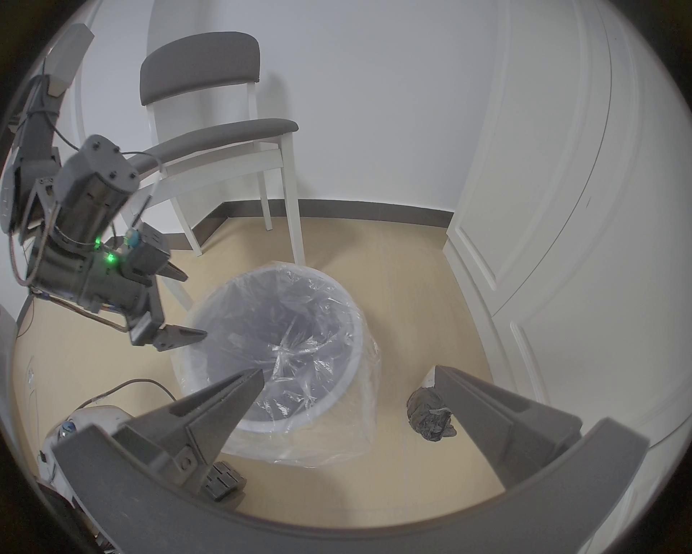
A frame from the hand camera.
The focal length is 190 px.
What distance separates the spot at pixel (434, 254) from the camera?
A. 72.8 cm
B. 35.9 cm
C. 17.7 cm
A.
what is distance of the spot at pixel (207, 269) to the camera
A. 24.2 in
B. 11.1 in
A.
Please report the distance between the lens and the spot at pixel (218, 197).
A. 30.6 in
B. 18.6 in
A.
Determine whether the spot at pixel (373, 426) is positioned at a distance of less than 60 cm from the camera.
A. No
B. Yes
B.
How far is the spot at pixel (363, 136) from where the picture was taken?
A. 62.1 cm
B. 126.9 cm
A.
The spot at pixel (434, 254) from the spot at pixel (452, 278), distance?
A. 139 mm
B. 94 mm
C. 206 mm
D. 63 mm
A.
